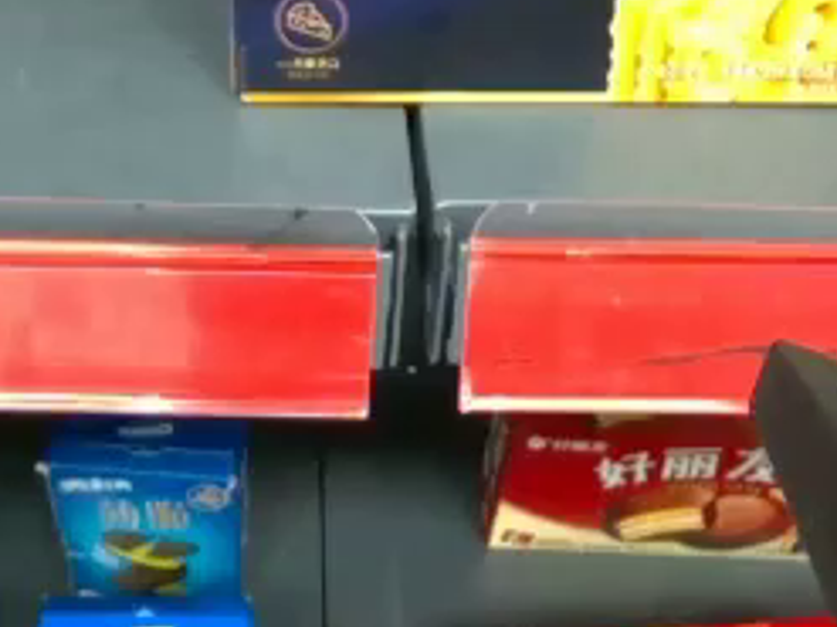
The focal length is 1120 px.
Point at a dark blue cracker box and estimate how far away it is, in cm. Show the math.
Pixel: (144, 476)
Opposite edges: (55, 508), (242, 508)
Size in the image = 242 - 55 = 187 px
Actual size ≈ 9.3 cm
Depth = focal length * actual size / size in the image = 1120 * 9.3 / 187 = 55.7 cm
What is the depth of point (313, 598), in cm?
63.1
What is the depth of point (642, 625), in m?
0.62
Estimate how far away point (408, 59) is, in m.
0.27
